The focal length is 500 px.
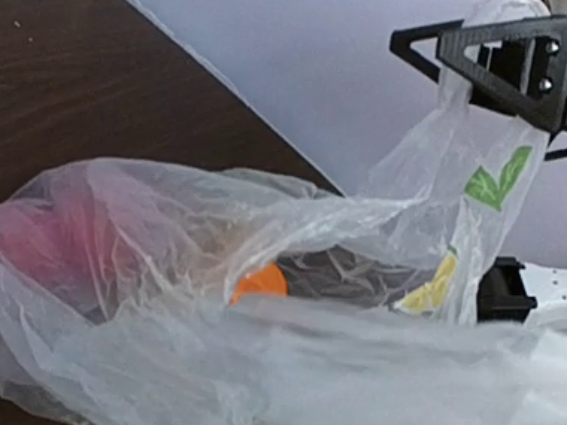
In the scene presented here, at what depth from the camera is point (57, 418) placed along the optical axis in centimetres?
28.3

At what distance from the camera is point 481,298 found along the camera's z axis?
0.429m

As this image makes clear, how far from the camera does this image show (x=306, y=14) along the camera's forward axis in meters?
0.653

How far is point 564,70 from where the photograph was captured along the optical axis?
0.231m

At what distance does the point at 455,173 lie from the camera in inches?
11.36

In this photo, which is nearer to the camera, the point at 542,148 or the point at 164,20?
the point at 542,148

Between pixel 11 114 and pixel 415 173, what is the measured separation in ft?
1.243

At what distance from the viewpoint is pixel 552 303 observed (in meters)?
0.426

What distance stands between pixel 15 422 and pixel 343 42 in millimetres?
577

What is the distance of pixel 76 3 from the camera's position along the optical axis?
2.054 ft

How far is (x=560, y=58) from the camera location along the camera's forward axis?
9.12 inches

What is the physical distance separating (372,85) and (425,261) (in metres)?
0.404

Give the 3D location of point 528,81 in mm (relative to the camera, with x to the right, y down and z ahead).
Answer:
(134, -73, 247)

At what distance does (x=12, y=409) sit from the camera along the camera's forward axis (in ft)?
0.904

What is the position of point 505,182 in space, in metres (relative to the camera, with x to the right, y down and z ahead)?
(0.132, -0.019, 0.279)

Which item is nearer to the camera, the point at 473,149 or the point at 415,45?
the point at 473,149

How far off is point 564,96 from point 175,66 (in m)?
0.526

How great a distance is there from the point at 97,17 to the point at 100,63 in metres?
0.118

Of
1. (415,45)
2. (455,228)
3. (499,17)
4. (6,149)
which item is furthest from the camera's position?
(6,149)

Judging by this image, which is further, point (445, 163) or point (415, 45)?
point (415, 45)

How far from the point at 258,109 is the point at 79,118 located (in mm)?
312

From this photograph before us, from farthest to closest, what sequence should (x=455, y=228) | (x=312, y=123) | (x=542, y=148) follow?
(x=312, y=123), (x=455, y=228), (x=542, y=148)

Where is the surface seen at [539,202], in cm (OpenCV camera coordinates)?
(34.3, -1.7, 61.6)
